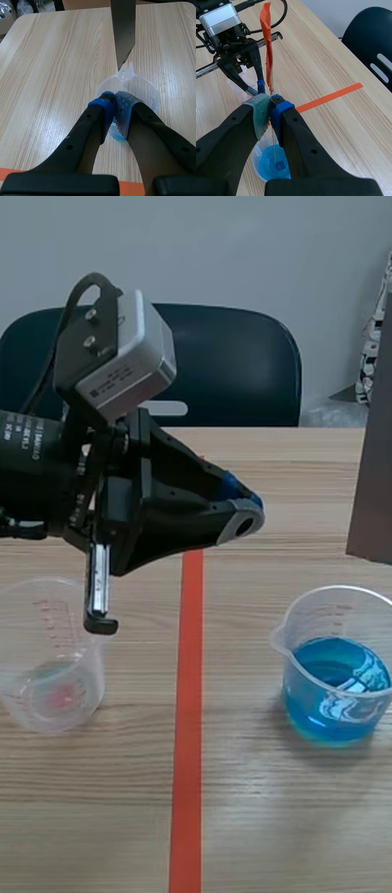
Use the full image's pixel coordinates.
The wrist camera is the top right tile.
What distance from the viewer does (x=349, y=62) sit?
560 millimetres

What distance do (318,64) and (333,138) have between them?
0.844ft

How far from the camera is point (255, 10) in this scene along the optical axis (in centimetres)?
71.4

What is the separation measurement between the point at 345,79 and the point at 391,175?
284mm

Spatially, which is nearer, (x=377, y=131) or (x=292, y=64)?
(x=377, y=131)

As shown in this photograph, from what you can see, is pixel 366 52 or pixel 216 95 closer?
pixel 216 95

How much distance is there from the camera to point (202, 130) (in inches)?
16.07

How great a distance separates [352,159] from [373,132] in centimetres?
9.8

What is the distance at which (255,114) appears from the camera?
0.102 metres

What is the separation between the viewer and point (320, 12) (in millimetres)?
1046

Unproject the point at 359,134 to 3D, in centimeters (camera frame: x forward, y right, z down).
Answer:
(42.4, 17.0, 9.6)

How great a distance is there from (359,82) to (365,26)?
292mm

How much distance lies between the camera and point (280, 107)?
103 millimetres

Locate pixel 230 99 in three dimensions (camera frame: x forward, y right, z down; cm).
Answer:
(46.3, -18.8, 0.4)

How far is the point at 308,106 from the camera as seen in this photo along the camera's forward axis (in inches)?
18.15

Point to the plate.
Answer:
[267, 49]

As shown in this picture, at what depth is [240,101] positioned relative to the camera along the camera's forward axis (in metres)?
0.461

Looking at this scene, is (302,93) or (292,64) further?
(292,64)
